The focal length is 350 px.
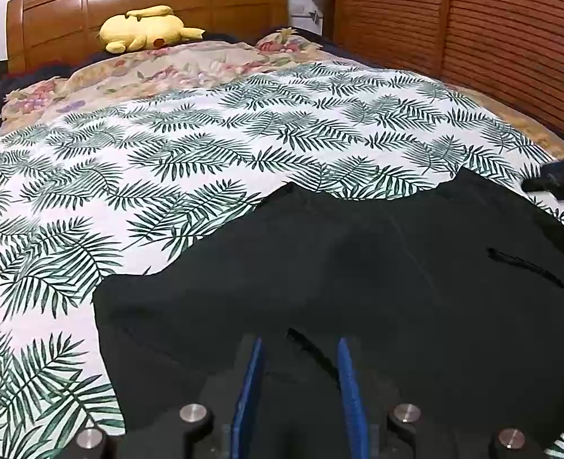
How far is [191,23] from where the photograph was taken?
1.46 metres

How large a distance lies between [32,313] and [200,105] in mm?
611

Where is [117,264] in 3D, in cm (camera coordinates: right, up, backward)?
(-17.0, -3.3, -33.0)

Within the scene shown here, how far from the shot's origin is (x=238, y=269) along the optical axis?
0.28 meters

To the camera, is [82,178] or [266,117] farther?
[266,117]

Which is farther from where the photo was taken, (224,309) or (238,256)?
(238,256)

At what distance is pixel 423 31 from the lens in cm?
100.7

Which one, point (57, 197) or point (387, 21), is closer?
point (57, 197)

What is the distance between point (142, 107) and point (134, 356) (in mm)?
718

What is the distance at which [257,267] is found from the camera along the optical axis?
28.8cm

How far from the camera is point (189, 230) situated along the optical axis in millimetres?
375

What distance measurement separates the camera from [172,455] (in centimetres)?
5.8

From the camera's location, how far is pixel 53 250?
0.34 m

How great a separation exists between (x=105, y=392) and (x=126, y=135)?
53.8 cm

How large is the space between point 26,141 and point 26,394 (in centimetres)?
69.1

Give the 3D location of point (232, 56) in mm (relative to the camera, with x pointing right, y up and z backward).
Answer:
(-204, 687, -1254)

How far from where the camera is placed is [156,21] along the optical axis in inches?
50.43

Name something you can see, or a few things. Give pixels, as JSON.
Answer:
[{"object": "black garment", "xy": [364, 266]}]
